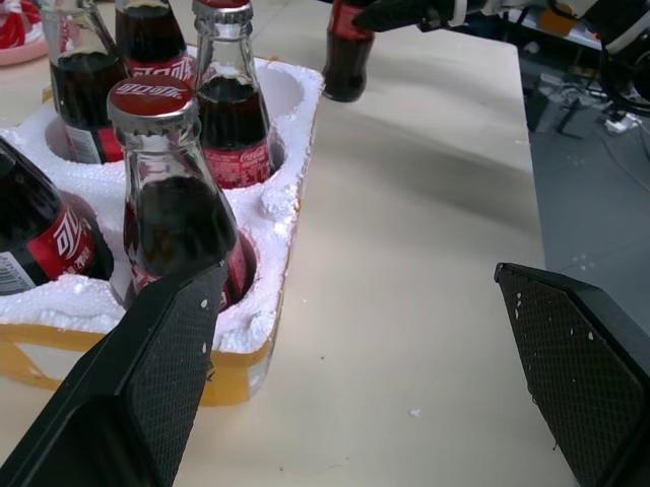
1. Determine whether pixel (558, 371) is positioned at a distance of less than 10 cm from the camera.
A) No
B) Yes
B) Yes
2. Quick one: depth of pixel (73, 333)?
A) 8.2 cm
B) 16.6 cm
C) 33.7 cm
B) 16.6 cm
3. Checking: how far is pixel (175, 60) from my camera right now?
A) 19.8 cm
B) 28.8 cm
B) 28.8 cm
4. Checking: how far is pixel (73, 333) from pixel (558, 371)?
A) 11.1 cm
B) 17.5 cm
B) 17.5 cm
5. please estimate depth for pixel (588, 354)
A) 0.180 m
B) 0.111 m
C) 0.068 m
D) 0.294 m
C) 0.068 m
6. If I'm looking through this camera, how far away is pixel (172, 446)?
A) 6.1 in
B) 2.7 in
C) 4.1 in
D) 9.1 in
B) 2.7 in
